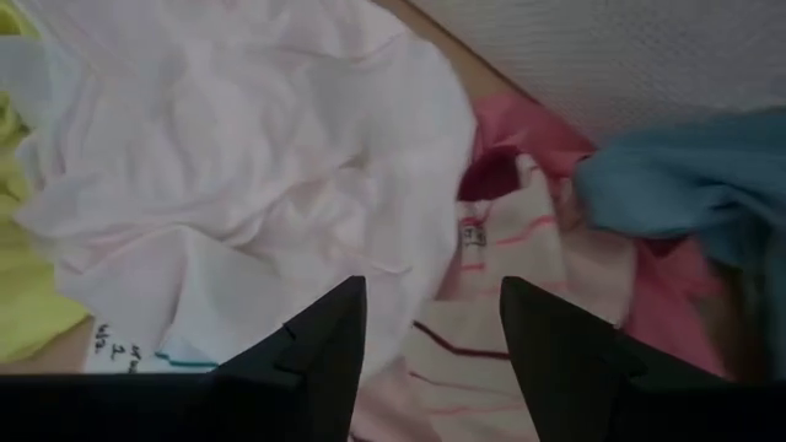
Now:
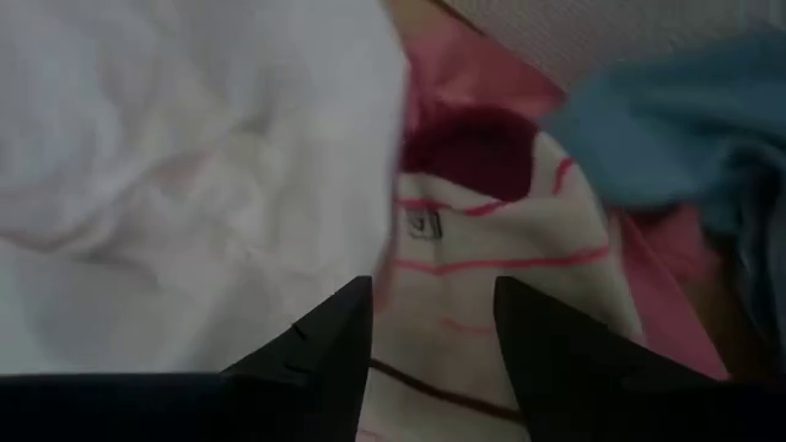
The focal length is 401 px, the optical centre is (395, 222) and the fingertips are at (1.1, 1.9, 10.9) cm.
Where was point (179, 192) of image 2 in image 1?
[306, 206]
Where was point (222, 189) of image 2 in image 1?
[334, 207]
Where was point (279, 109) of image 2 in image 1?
[374, 151]
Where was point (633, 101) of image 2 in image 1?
[644, 157]
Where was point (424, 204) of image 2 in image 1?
[472, 221]
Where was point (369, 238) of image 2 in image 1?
[438, 248]
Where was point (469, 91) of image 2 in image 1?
[522, 144]
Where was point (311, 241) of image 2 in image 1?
[396, 248]
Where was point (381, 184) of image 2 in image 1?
[451, 208]
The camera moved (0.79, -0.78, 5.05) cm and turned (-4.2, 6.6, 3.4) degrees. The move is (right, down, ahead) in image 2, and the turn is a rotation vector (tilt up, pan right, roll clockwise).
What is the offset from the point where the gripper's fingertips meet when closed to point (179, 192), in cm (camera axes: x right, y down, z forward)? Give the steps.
Same point in image 1: (306, 206)
Lens distortion: small
Corrected for the turn = (306, 206) rotated by (4.2, -6.6, -3.4) degrees = (254, 182)
Parallax in x = 254 - 179 = 75 px
Pixels from centre = 254 - 395 = -141 px
Depth = (focal length * move right - pixels from centre * move ahead) / parallax = (401 * 0.79 - (-141) * 5.05) / 75 = (316.79 - (-712.05)) / 75 = 1028.84 / 75 = 13.7 cm
Right of the camera = (x - centre x) * depth / focal length = (179 - 395) * 13.7 / 401 = -7.4 cm
Down from the camera = (y - centre y) * depth / focal length = (192 - 222) * 13.7 / 401 = -1.0 cm
Offset = (right, down, depth) - fingertips = (-7.4, -1.0, 13.7) - (1.1, 1.9, 10.9) = (-8.5, -2.9, 2.8) cm
If I closed now, would that point be between the fingertips? no
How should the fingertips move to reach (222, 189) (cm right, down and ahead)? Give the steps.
Same point in image 1: (334, 207)
Lens distortion: small
Corrected for the turn = (334, 207) rotated by (4.2, -6.6, -3.4) degrees = (284, 182)
Parallax in x = 284 - 222 = 62 px
Pixels from centre = 284 - 395 = -111 px
Depth = (focal length * move right - pixels from centre * move ahead) / parallax = (401 * 0.79 - (-111) * 5.05) / 62 = (316.79 - (-560.55)) / 62 = 877.34 / 62 = 14.2 cm
Right of the camera = (x - centre x) * depth / focal length = (222 - 395) * 14.2 / 401 = -6.1 cm
Down from the camera = (y - centre y) * depth / focal length = (189 - 222) * 14.2 / 401 = -1.2 cm
Offset = (right, down, depth) - fingertips = (-6.1, -1.2, 14.2) - (1.1, 1.9, 10.9) = (-7.2, -3.1, 3.3) cm
If I closed now, would that point be between the fingertips? no
